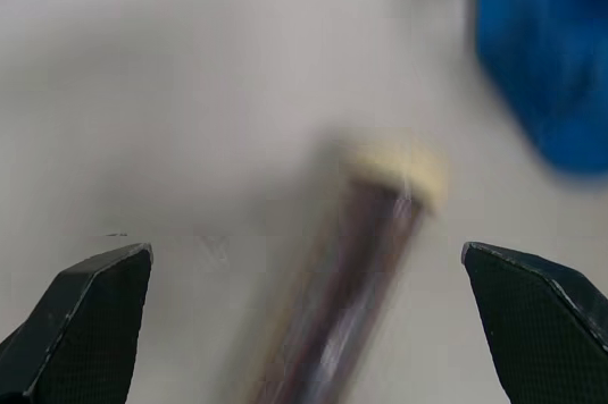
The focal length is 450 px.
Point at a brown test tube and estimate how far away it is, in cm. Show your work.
Location: (335, 305)
Opposite edges: (297, 287), (374, 323)
Size in the image = √((374 − 297)² + (323 − 287)²) = 85 px
Actual size ≈ 2.8 cm
Depth = focal length × actual size / size in the image = 450 × 2.8 / 85 = 14.8 cm
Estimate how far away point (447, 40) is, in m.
0.17
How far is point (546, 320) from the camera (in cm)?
7.2
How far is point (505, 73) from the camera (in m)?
0.16
